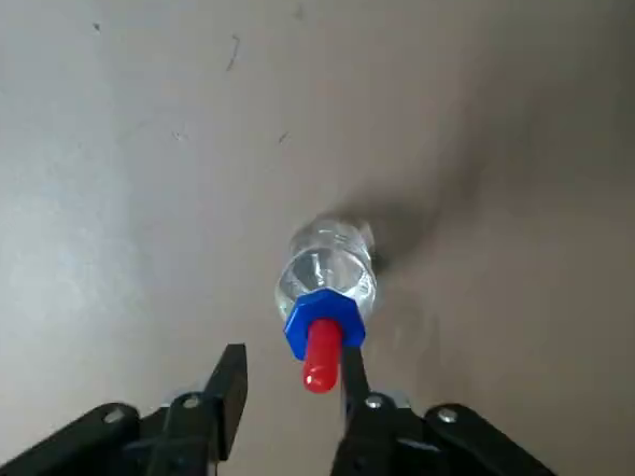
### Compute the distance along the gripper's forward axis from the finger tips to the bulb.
0.9 centimetres.

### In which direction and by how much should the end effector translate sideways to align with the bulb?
Right 1.0 centimetres.

